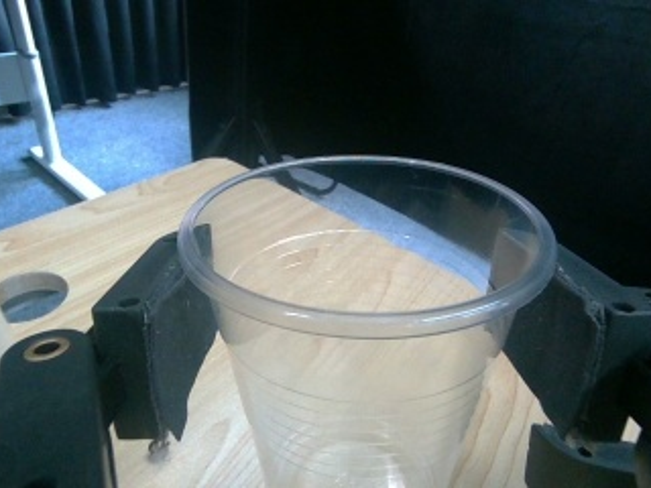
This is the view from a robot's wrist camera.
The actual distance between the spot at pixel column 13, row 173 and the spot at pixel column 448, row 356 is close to 1.84 m.
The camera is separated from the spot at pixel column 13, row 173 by 1.51 m.
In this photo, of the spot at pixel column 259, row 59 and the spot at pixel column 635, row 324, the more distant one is the spot at pixel column 259, row 59.
